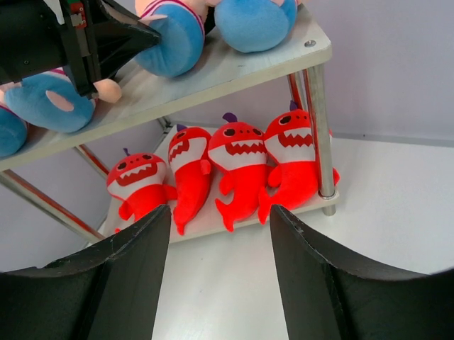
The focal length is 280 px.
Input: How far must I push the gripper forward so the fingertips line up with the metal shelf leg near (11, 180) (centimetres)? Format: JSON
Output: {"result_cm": 17.7}
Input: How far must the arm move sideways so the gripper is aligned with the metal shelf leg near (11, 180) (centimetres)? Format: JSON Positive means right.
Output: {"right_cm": -32.0}
